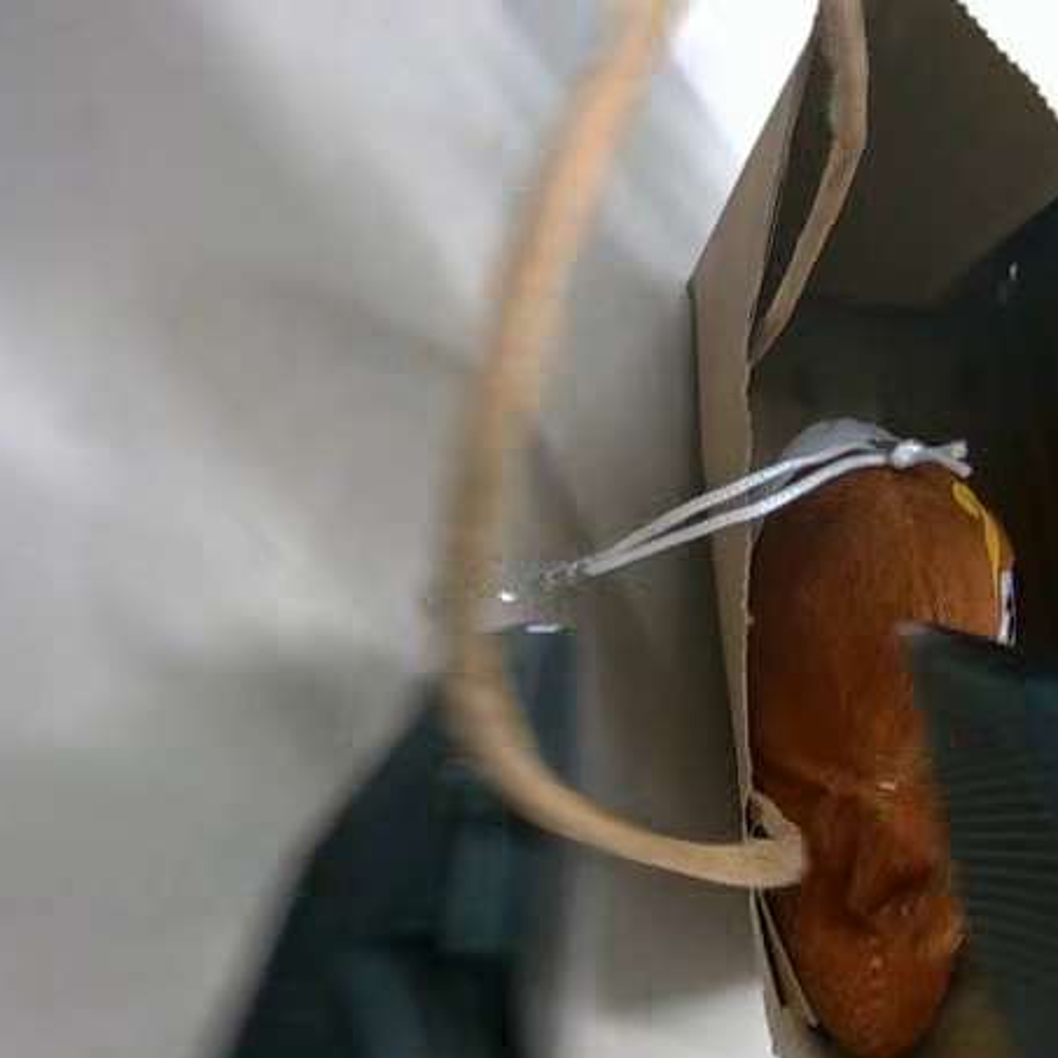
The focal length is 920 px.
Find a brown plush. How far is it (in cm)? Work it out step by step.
Location: (881, 550)
Opposite edges: (820, 1022), (894, 471)
Size in pixels = √((894 - 820)² + (1022 - 471)²) = 556 px
Physical size ≈ 9.3 cm
Depth = focal length × physical size / size in pixels = 920 × 9.3 / 556 = 15.4 cm
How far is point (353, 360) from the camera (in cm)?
15.0
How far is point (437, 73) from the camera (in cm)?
18.3
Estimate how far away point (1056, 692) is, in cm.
7.5
